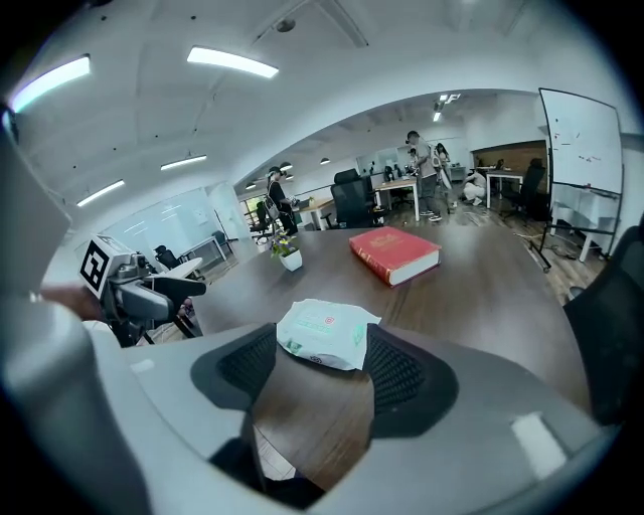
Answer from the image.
Camera-to-surface at (209, 289) range, in cm? Leave out the unit. Answer: 65.4
The surface at (315, 264) is how far from the surface at (348, 205), in cm? Leave out the unit. Answer: 161.8
Ranking the surface at (315, 264) and the surface at (186, 208) by distance from the camera, which comes out farther? Answer: surface at (186, 208)
Distance of the surface at (264, 367) relative to the surface at (209, 289), in cm? Leave out the unit. Answer: 80.1
Find the distance between the surface at (346, 197) and the camera. Give it in cm. Leave out the unit. Answer: 201.0
